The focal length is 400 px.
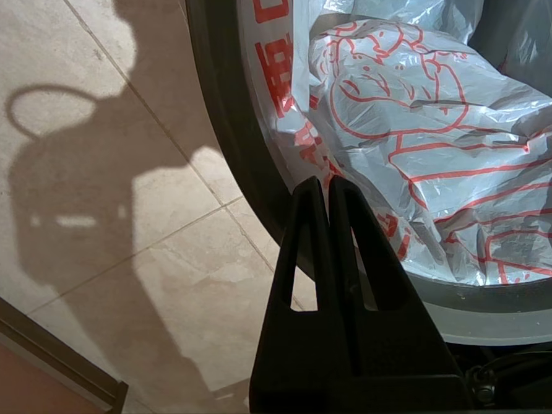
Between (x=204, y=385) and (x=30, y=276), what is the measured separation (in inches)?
11.84

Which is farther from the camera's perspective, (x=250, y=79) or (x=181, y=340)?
(x=181, y=340)

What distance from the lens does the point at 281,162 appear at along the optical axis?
12.4 cm

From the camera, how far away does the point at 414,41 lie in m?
0.225

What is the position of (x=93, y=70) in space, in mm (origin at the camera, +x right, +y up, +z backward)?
(-173, 129, -385)

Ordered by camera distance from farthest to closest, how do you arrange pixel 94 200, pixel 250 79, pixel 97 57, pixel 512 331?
pixel 94 200 > pixel 97 57 > pixel 512 331 > pixel 250 79

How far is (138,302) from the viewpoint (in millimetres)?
536

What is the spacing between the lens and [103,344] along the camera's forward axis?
1.873 feet

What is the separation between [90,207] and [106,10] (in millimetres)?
209

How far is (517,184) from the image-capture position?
0.193 m

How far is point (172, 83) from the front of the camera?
0.396 meters

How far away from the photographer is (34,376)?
0.512 m

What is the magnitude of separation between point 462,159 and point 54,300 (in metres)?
0.520

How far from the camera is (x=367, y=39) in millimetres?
227

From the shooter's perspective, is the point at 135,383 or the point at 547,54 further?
the point at 135,383

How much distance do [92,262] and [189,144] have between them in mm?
201

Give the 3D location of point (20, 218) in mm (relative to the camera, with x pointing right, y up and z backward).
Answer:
(-288, -13, -460)

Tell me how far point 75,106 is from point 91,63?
1.88 inches

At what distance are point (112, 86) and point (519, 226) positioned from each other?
0.365m

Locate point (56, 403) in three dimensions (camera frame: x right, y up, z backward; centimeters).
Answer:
(-28.1, -25.1, -51.9)

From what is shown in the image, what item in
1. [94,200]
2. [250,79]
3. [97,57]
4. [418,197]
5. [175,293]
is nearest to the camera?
[250,79]

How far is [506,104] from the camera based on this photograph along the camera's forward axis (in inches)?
7.97

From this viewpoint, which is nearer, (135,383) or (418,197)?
(418,197)
